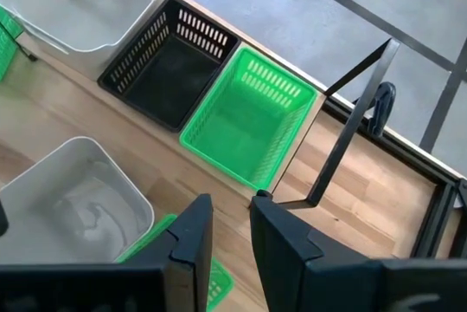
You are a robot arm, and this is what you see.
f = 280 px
Q: Which side, right or left, should the arm veer to avoid clipping the black basket at (160, 74)?
A: right
Q: To retreat from the black basket at (160, 74), should a gripper at the image's centre head right or left in the picture?
A: right
